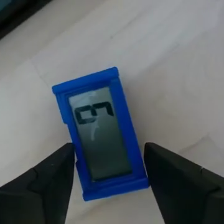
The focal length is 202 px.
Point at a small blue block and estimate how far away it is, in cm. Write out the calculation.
Pixel: (100, 134)
Opposite edges: (83, 76), (116, 194)
Apparent size = √((116 - 83)² + (194 - 76)²) = 123 px
True size ≈ 6.1 cm
Distance from the camera = focal length · true size / apparent size = 202 · 6.1 / 123 = 10.0 cm
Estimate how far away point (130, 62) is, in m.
0.11
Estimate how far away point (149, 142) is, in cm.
10.6
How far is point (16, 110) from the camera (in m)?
0.12
